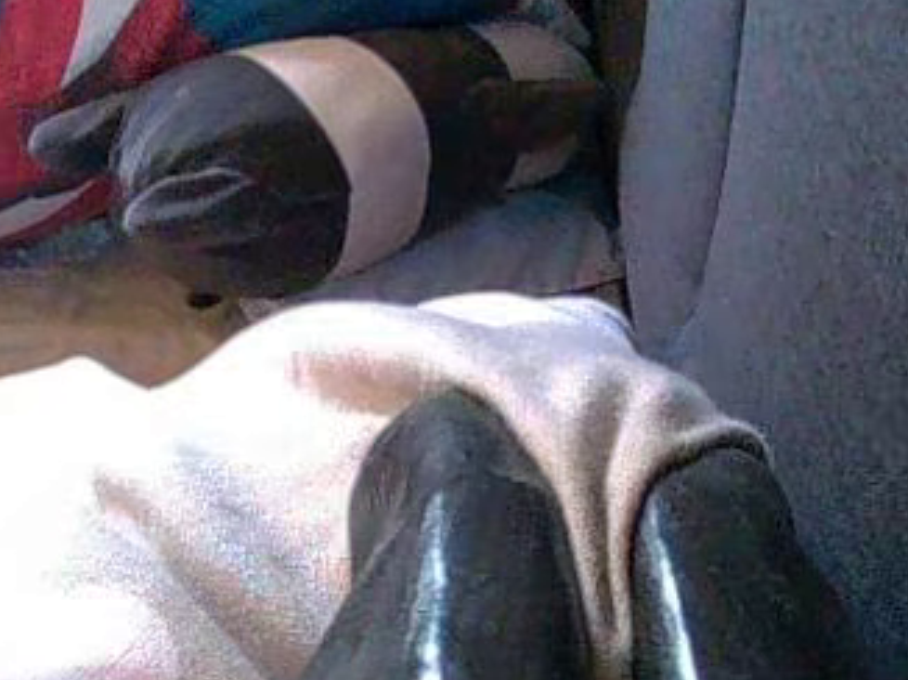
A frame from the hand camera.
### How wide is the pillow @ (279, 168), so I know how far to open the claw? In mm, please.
132 mm or so.

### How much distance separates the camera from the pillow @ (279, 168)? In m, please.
Somewhere near 0.601 m.

